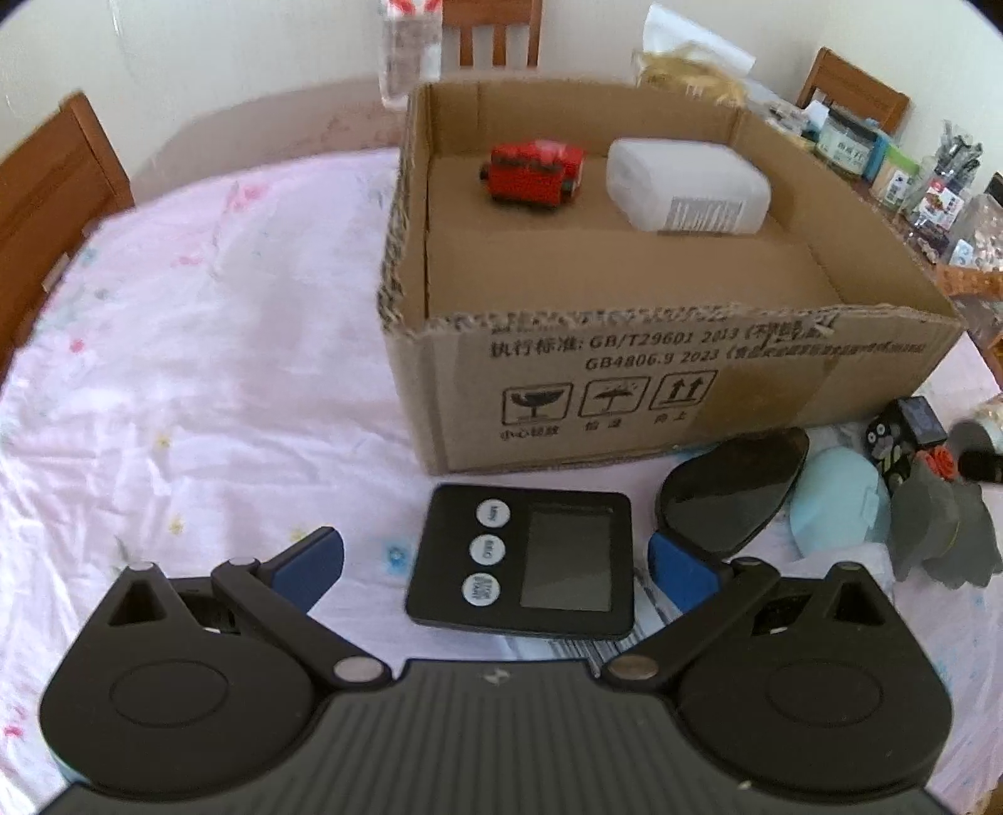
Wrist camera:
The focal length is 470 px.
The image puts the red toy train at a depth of twenty-three centimetres.
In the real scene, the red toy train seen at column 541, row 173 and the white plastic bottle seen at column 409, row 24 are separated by twenty-seven centimetres, point to point.
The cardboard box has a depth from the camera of eleven centimetres.
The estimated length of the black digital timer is seven centimetres.
